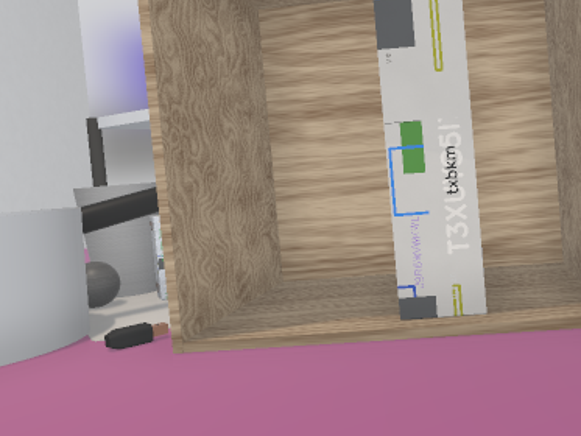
What's the z-distance of the plug located at 134,335 from the camera, in centimeters? Tell me briefly.
About 48 cm.
How far does the camera sit from the box located at 430,154, in centimeters? Tell me briefly.
41 cm.
Which is nearer to the camera, would you say: the ball located at 102,284 or the spot at pixel 580,229? Tell me briefly.
Looks like the spot at pixel 580,229.
Please compare the spot at pixel 575,167 and the spot at pixel 80,273 and say which is nearer to the camera. Tell me briefly.
Pretty sure it's the spot at pixel 575,167.
